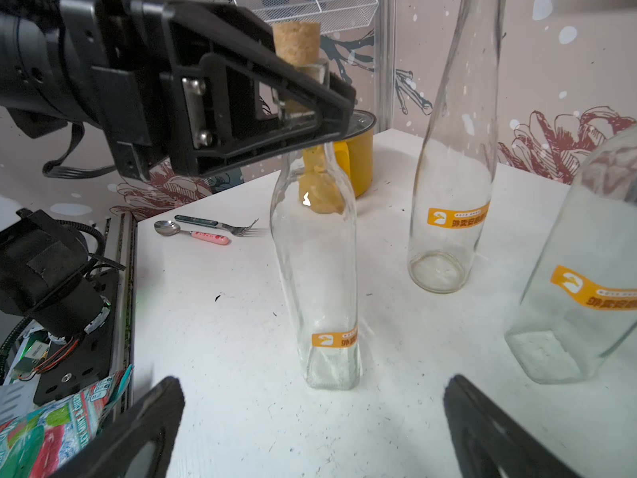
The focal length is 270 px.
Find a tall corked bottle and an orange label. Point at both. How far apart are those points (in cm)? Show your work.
Tall corked bottle: pixel (619, 253), depth ≈ 16.0 cm
Orange label: pixel (452, 220), depth ≈ 26.7 cm
Difference across the image ≈ 5.1 cm
Depth difference = 26.7 - 16.0 = 10.7 cm
Total distance = √(difference across the image² + depth difference²) = √(5.1² + 10.7²) = 11.9 cm
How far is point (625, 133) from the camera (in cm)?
15.7
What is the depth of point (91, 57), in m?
0.10
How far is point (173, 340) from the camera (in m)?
0.34
